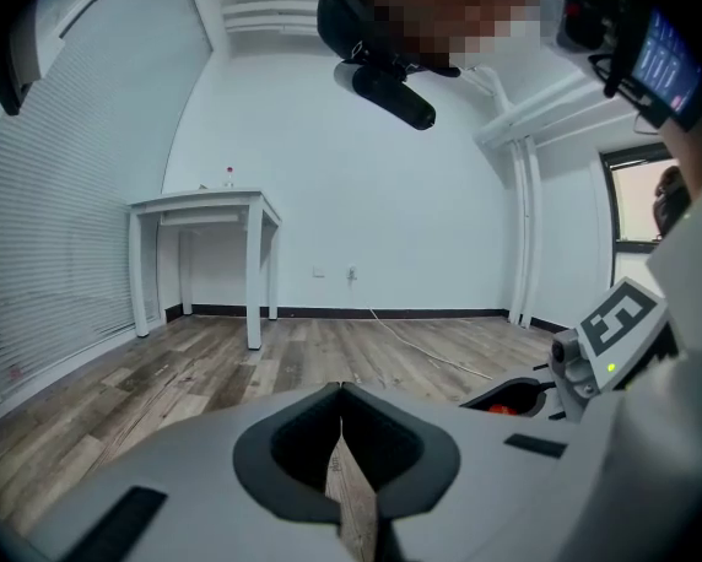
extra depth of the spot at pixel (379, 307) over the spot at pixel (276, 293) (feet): 0.8
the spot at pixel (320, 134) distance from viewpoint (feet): 4.2
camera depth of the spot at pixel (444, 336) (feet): 3.9
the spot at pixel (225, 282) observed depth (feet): 4.1
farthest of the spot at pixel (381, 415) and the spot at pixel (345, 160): spot at pixel (345, 160)
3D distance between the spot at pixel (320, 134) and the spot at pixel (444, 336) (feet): 5.9
